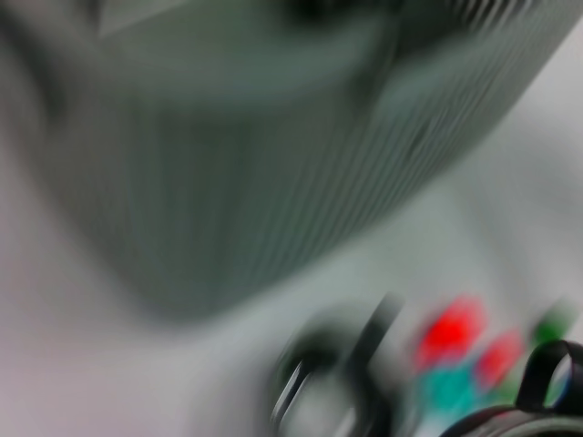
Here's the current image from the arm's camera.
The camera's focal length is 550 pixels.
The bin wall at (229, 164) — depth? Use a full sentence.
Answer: Looking through the camera, the bin wall at (229, 164) is about 195 millimetres away.
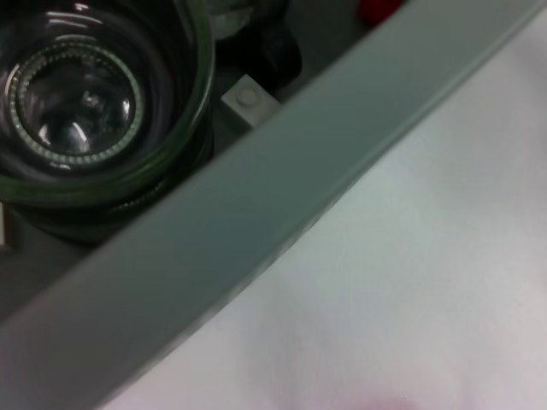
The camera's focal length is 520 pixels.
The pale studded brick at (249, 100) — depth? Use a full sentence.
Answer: Looking through the camera, the pale studded brick at (249, 100) is about 206 millimetres away.
